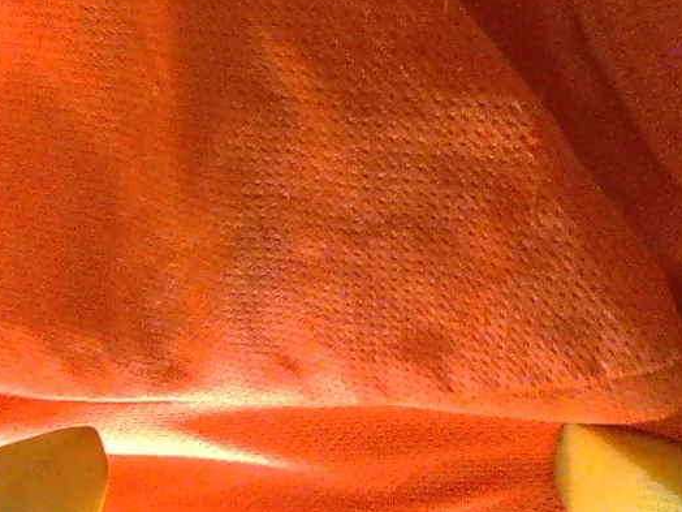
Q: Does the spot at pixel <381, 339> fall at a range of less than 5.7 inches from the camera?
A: Yes.
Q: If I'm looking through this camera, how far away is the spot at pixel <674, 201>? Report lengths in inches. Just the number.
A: 2.8
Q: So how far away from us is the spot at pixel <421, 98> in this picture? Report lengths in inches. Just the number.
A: 2.7
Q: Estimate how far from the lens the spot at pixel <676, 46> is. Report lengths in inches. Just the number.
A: 2.5
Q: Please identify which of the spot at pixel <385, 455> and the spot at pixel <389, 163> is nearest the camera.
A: spot at pixel <389, 163>
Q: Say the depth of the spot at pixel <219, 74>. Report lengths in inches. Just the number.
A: 2.9
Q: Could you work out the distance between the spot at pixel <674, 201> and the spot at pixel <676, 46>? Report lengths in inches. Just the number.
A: 0.8
